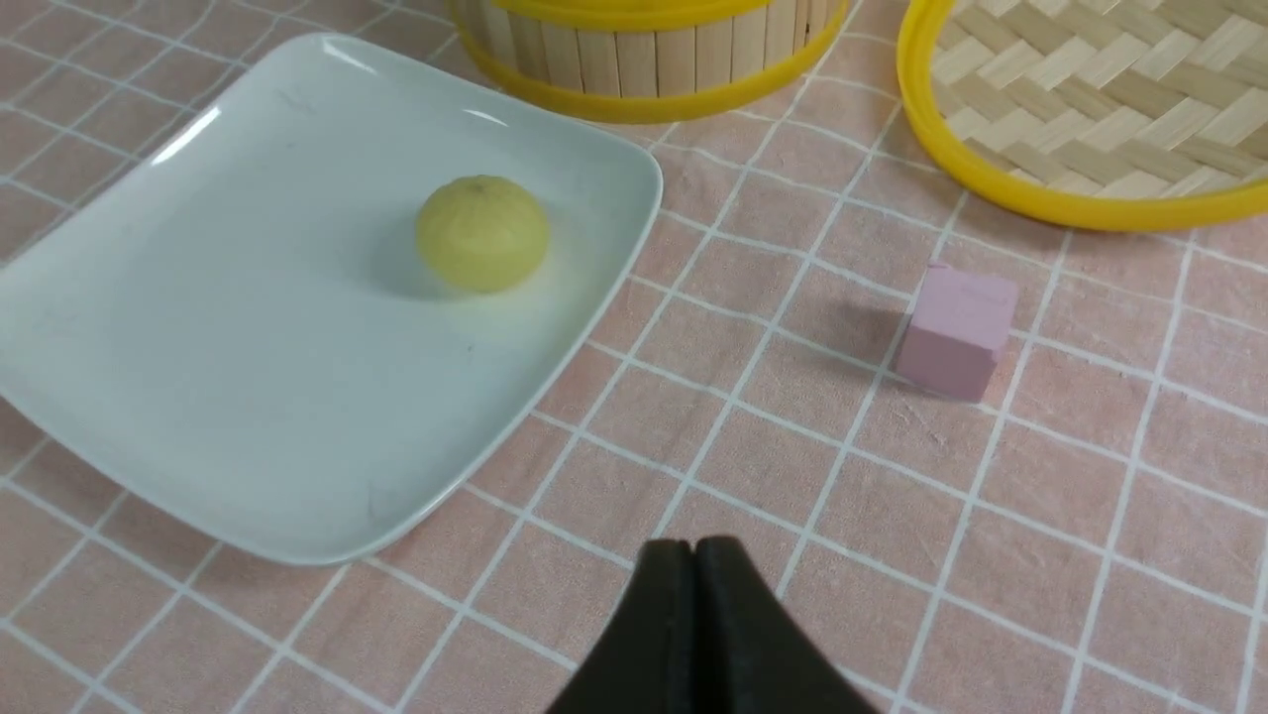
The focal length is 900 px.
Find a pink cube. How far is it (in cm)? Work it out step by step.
Pixel: (966, 303)
Endpoints: (939, 392), (976, 275)
Span in the image = sqrt((976 - 939)^2 + (392 - 275)^2) = 123 px
Actual span ≈ 4.7 cm
Distance = focal length * actual span / span in the image = 900 * 4.7 / 123 = 34.4 cm
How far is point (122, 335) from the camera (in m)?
0.393
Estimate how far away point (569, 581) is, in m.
0.321
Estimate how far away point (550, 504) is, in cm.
33.9
